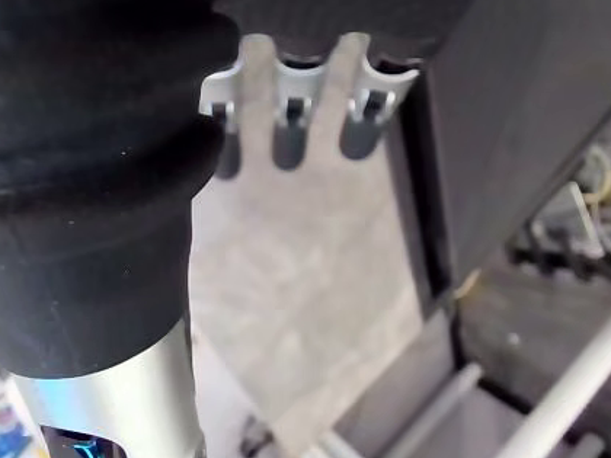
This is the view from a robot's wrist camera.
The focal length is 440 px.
Query: I'd like the distance from the camera to point (549, 423).
Result: 87.8 centimeters
Query: I'd like the distance from the camera to point (159, 195).
Result: 6.0 centimeters
Query: I'd like the distance from the camera to point (175, 336).
Result: 8.3 centimeters
Query: I'd like the distance from the camera to point (130, 217).
Result: 5.8 centimeters
Query: I'd like the distance from the camera to point (184, 361).
Result: 9.0 centimeters
